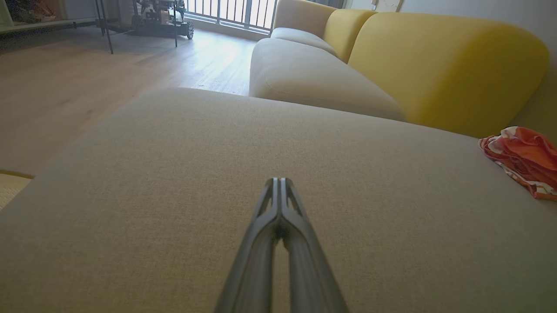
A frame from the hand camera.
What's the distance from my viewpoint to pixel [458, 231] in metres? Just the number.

0.262

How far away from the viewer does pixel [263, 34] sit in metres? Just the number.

3.503

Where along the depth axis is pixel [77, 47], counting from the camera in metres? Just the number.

1.685

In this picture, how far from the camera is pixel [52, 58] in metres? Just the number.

1.429

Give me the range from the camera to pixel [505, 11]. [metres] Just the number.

0.789

